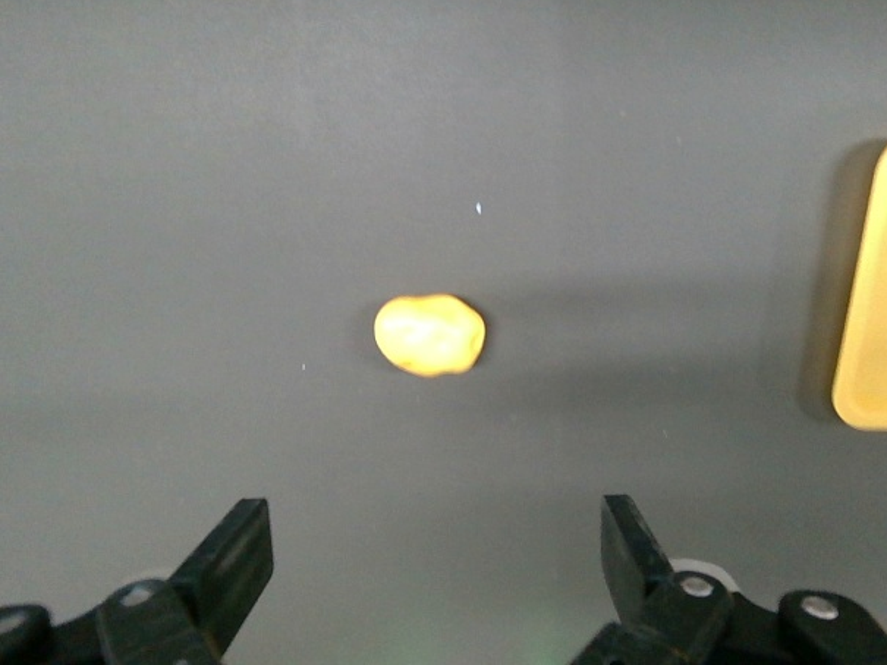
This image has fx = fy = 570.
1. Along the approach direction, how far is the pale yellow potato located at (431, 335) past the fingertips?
302 mm
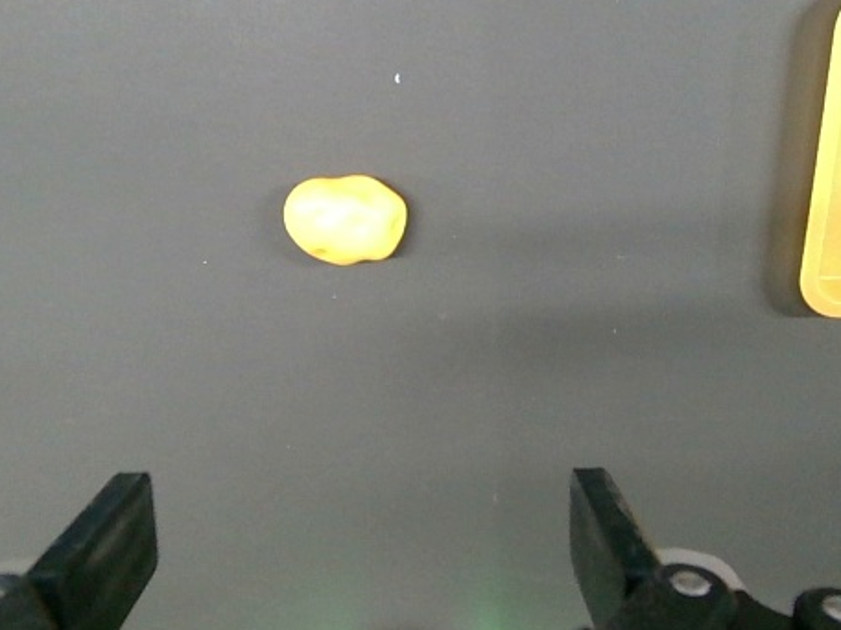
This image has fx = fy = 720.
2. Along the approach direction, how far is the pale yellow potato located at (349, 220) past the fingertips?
371 mm
